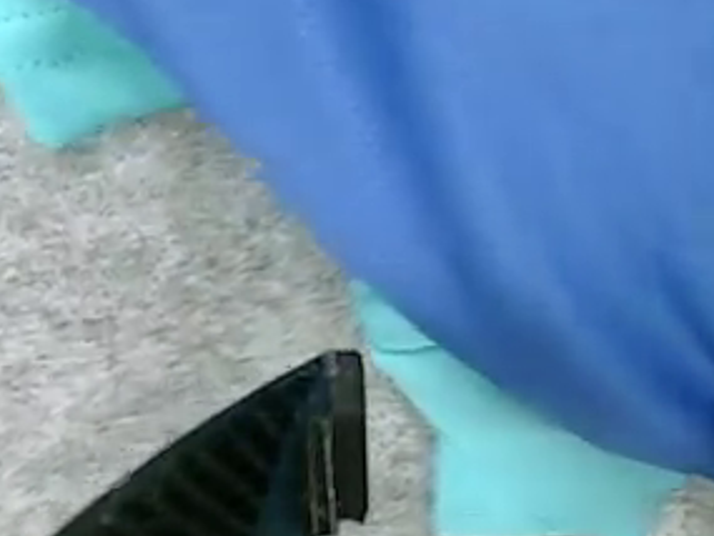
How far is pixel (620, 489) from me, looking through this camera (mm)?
about 179 millimetres
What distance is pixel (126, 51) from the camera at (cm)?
about 14.8 centimetres
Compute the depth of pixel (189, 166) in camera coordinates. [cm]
about 17.1 centimetres
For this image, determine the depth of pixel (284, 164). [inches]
about 4.8 inches
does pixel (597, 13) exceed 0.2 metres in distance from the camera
no
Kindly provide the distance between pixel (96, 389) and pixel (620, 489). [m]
about 0.084 metres
